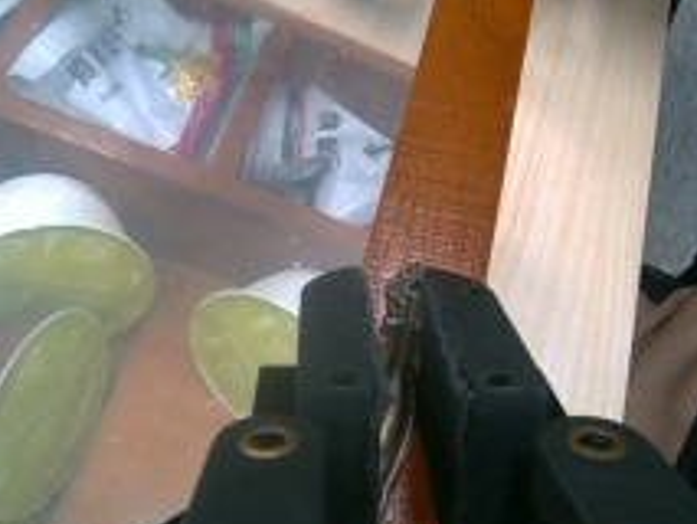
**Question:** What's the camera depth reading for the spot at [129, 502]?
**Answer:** around 135 mm

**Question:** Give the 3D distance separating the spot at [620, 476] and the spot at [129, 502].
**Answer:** around 100 mm

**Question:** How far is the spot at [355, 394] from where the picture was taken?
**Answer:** around 79 mm

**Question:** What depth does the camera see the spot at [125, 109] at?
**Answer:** around 179 mm

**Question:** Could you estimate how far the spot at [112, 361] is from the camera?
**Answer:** around 154 mm

